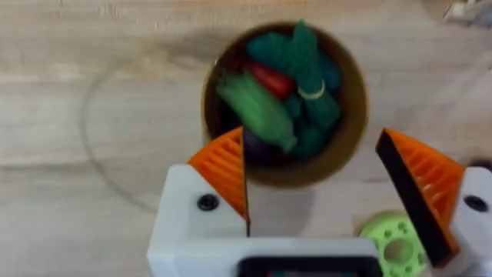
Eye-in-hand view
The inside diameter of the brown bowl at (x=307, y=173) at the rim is 13 cm.
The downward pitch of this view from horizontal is 86°.
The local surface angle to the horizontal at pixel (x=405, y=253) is 41°.
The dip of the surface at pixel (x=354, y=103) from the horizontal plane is 76°.
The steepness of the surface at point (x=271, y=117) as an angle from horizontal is 19°.
